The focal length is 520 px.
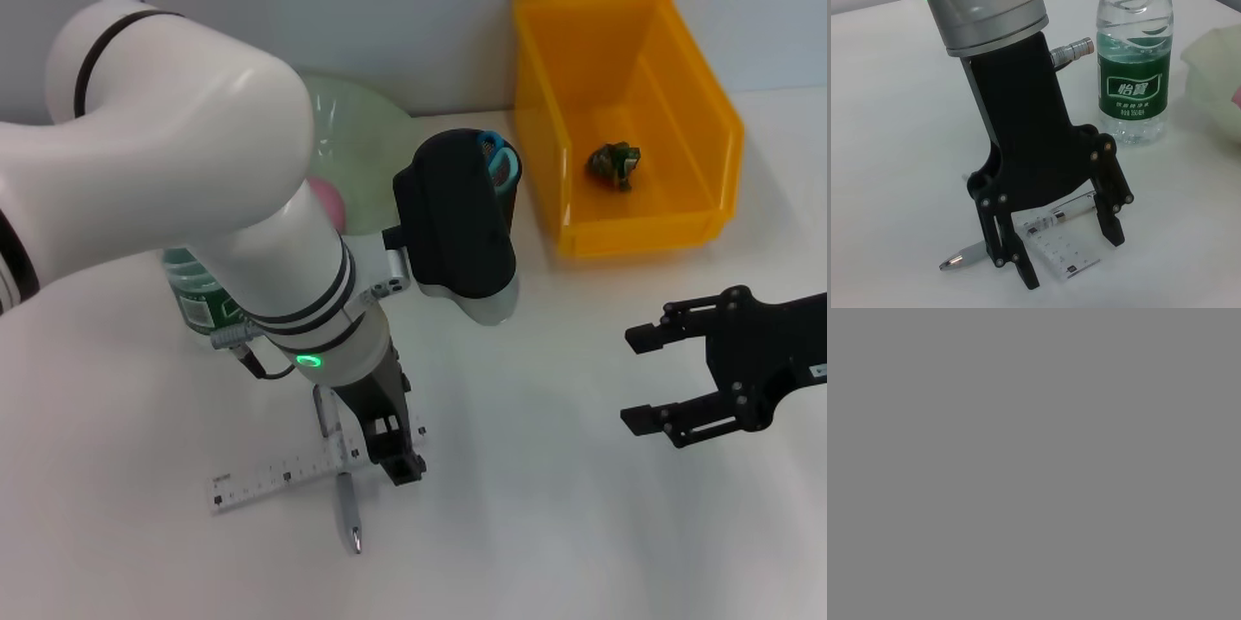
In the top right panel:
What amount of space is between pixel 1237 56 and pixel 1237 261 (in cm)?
23.2

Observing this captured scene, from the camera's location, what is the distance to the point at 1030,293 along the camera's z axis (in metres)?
0.342

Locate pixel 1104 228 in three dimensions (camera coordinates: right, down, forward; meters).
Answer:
(0.044, 0.048, 0.335)

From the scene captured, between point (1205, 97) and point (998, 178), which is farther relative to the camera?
point (1205, 97)

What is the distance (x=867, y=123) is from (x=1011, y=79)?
1.071ft

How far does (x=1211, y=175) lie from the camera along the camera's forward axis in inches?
16.49

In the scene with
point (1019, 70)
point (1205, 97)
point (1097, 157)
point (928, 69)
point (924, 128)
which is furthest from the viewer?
point (928, 69)

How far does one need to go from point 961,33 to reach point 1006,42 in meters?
0.020

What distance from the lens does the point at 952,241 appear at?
38.7cm

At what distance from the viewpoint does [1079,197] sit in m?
0.402

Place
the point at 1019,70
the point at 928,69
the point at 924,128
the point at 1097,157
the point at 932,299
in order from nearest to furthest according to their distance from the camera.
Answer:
the point at 1019,70 < the point at 1097,157 < the point at 932,299 < the point at 924,128 < the point at 928,69

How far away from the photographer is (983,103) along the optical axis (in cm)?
24.9

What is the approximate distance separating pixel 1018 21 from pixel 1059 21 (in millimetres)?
478

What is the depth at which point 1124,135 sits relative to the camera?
454 millimetres

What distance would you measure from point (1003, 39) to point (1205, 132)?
0.943ft

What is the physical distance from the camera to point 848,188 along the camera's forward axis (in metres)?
0.450

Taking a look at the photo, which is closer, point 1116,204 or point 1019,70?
point 1019,70

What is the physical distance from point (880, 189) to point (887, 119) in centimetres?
11.3

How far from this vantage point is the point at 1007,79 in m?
0.245

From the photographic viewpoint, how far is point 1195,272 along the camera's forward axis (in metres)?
0.344

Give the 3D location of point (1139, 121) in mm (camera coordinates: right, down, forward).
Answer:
(87, -27, 441)

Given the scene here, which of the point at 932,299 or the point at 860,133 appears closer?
the point at 932,299

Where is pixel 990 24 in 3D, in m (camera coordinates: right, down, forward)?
(-0.020, -0.056, 0.228)
